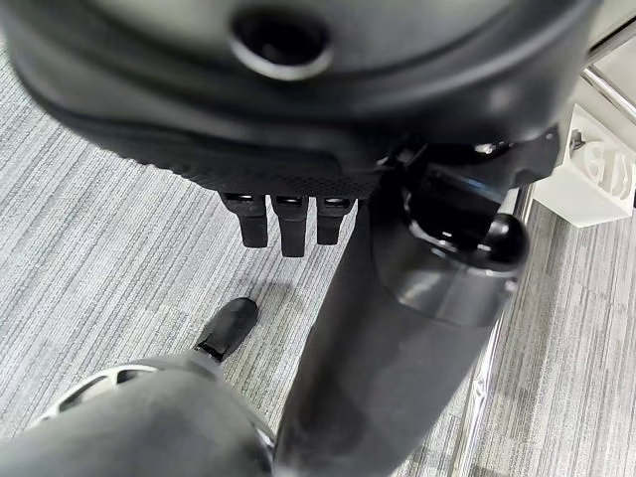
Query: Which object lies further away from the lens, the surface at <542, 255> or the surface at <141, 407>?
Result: the surface at <542, 255>
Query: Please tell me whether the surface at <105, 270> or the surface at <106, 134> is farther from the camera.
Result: the surface at <105, 270>
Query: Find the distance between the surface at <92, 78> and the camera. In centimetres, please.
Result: ~4.5 cm
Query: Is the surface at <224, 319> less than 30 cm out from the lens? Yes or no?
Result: no
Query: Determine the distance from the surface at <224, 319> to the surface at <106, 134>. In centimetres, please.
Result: ~53.7 cm
